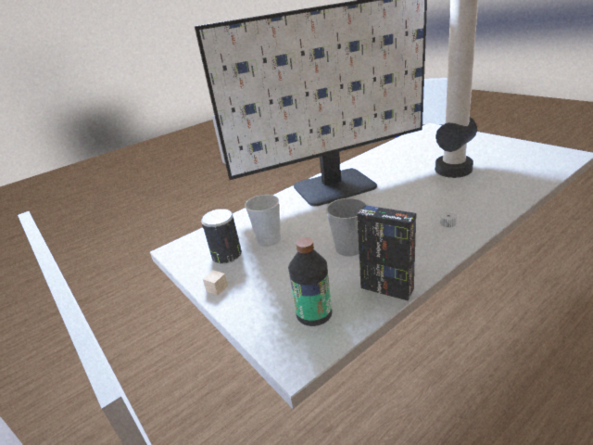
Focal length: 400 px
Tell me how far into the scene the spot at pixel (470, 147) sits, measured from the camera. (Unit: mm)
1357 millimetres.

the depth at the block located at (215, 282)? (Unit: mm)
840 millimetres.

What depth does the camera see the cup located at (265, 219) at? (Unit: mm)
943 millimetres.

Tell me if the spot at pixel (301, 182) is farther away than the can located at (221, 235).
Yes.

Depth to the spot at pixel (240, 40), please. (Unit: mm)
948 millimetres.

